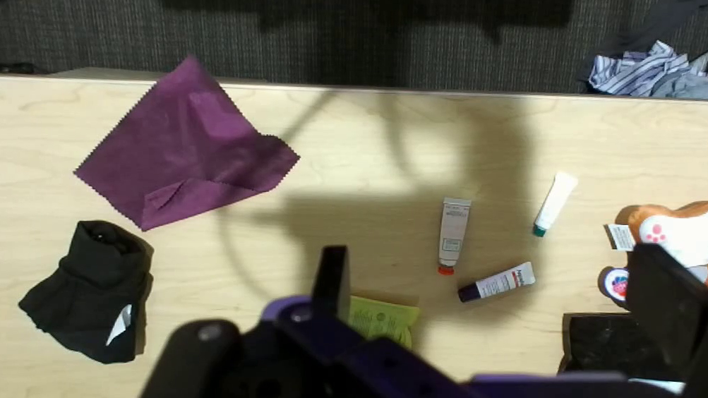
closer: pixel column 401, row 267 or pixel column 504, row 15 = pixel column 401, row 267
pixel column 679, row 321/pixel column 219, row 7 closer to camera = pixel column 679, row 321
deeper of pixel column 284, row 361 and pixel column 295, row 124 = pixel column 295, row 124
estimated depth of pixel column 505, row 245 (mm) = 540
